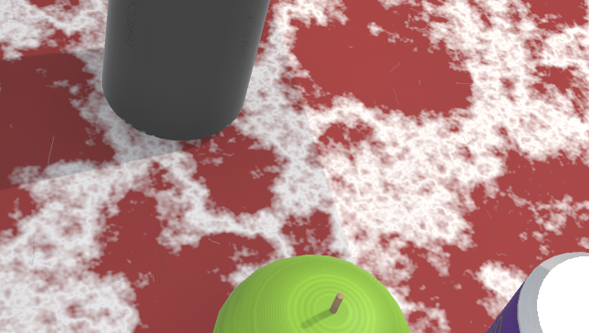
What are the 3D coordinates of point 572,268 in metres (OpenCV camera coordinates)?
(0.081, 0.030, 0.287)

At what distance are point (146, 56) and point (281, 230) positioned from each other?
0.316ft

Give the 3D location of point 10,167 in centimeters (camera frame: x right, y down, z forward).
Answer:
(-12.2, 0.0, 43.0)

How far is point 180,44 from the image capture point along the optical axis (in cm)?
40.1

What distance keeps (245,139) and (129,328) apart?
113mm

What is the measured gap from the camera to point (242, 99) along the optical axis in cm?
46.0

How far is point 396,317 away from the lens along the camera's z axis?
0.351 meters

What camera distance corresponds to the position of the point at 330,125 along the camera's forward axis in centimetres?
48.2

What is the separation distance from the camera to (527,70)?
1.759 ft

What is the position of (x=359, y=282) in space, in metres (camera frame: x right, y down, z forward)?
(0.023, 0.041, 0.352)

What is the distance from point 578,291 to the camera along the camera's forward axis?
0.928 feet

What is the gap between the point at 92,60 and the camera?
18.73 inches

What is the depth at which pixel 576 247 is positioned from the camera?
468mm

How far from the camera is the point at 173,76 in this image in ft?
1.364
